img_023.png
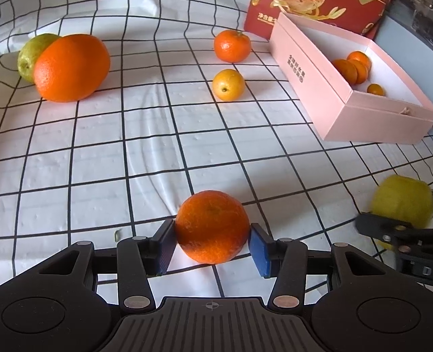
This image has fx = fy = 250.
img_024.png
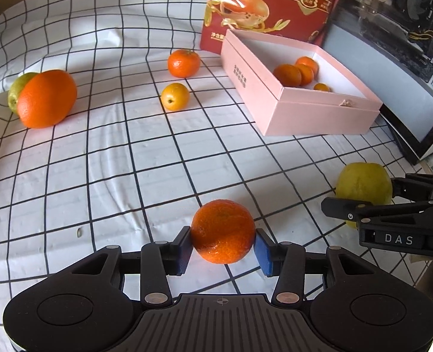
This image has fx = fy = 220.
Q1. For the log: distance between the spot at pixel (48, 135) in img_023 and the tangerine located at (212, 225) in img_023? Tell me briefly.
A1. That's roughly 177 mm.

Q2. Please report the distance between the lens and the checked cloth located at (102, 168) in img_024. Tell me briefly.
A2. Approximately 194 mm.

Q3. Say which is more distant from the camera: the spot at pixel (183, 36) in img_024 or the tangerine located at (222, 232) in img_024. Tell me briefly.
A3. My answer is the spot at pixel (183, 36) in img_024.

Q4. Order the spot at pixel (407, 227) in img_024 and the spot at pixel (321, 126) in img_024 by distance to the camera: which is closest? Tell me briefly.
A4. The spot at pixel (407, 227) in img_024 is in front.

